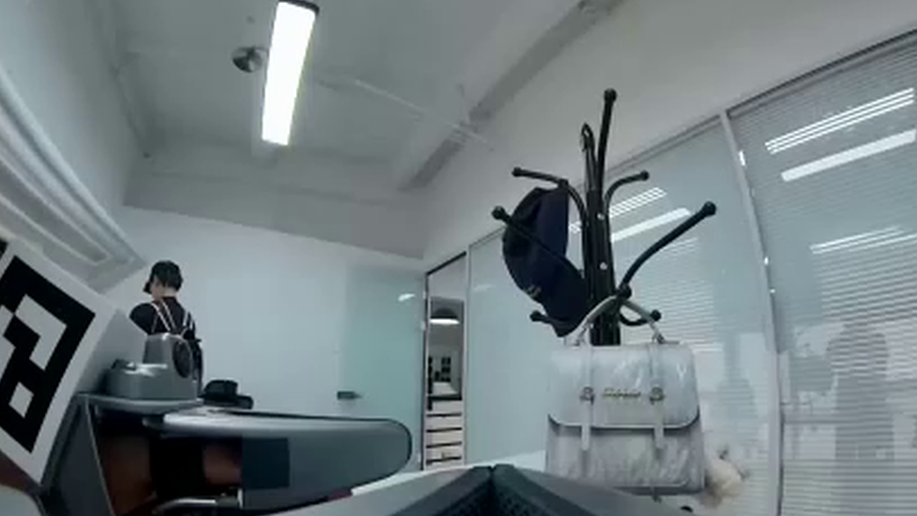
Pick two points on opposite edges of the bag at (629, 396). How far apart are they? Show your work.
Real span: about 18.5 cm
Edges: (549, 396), (696, 396)
Apparent span = 696 - 549 = 147 px
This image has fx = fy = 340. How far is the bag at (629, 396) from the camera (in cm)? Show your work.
Depth = focal length * real span / apparent span = 340 * 18.5 / 147 = 42.8 cm
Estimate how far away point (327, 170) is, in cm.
320.6
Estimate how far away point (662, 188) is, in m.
1.577
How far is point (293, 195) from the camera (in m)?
2.982
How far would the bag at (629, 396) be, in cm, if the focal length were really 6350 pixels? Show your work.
Depth = focal length * real span / apparent span = 6350 * 18.5 / 147 = 799.1 cm
